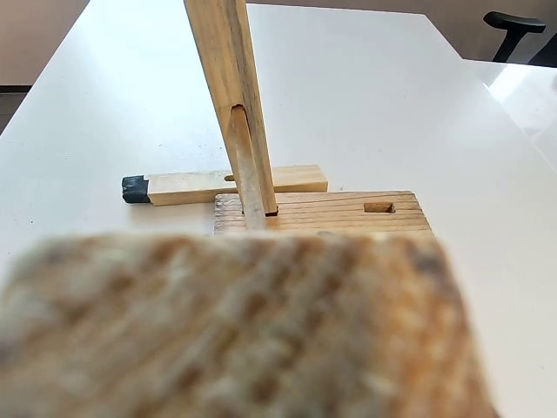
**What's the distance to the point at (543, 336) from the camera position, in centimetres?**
26.1cm

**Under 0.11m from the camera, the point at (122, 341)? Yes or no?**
Yes

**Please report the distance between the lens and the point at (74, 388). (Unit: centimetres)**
6.9cm

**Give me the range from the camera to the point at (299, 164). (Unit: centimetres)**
35.8cm

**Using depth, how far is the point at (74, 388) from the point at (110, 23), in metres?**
0.678m

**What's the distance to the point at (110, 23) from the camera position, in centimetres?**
51.7cm

